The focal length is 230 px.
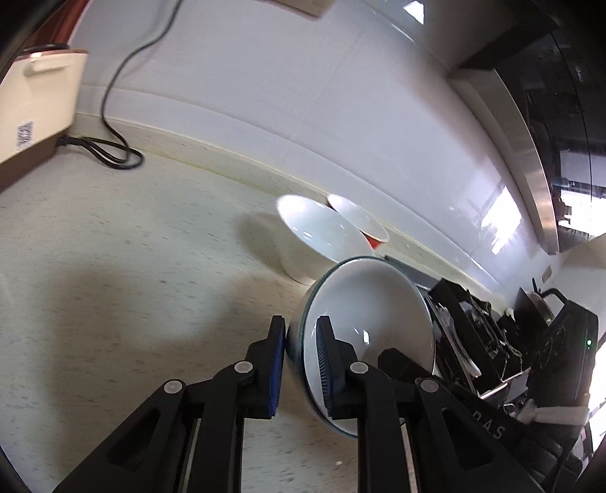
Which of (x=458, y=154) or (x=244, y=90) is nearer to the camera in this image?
(x=244, y=90)

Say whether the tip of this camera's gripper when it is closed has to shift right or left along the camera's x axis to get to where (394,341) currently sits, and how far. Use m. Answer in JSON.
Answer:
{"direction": "right", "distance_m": 0.069}

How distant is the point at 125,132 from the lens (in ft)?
0.852

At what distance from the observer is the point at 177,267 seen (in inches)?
6.80

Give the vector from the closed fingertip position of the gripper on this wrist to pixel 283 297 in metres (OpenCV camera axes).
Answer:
(-0.015, -0.002, 0.079)

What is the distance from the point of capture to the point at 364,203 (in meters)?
0.420

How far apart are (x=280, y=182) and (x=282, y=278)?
0.658 feet

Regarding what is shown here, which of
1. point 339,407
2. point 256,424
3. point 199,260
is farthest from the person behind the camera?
point 199,260

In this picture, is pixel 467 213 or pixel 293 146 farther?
pixel 467 213

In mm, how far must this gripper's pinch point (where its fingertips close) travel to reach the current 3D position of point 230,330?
58

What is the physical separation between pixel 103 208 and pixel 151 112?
21.1cm

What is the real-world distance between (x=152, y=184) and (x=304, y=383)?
0.277 meters

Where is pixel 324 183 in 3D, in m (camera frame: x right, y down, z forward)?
(0.043, -0.133, 0.389)

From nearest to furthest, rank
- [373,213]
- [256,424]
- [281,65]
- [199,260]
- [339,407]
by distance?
[339,407] < [256,424] < [199,260] < [281,65] < [373,213]

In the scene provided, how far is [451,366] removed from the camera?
250 millimetres

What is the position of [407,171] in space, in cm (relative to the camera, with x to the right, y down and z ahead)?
(20.4, -16.8, 38.6)

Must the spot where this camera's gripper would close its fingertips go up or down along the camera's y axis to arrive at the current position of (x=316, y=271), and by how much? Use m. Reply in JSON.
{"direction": "up", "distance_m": 0.025}

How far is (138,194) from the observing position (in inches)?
8.27

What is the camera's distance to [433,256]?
1.684 ft

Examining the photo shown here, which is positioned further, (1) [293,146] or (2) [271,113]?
(1) [293,146]

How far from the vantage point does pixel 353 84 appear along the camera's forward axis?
283 millimetres

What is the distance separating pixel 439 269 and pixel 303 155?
1.497 feet

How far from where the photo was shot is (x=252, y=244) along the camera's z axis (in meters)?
0.247

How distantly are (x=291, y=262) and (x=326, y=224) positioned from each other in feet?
0.267

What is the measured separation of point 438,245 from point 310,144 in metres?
0.400

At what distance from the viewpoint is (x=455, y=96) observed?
0.287m

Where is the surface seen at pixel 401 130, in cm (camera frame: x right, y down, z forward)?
(17.8, -22.8, 33.5)
